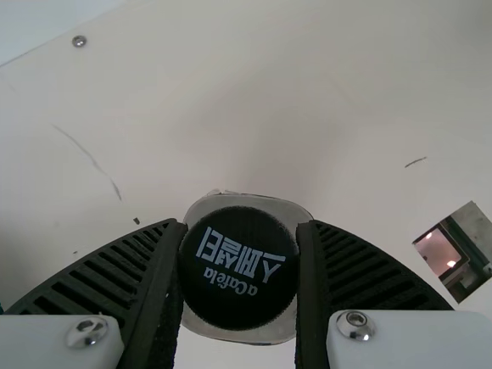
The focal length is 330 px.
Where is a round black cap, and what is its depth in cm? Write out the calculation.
Pixel: (237, 254)
Endpoints: (238, 207), (238, 329)
Size in pixels = 329 - 207 = 122 px
Physical size ≈ 3.8 cm
Depth = focal length · physical size / size in pixels = 330 · 3.8 / 122 = 10.3 cm
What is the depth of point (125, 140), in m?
0.313
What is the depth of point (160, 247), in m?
0.105
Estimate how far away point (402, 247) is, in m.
0.284
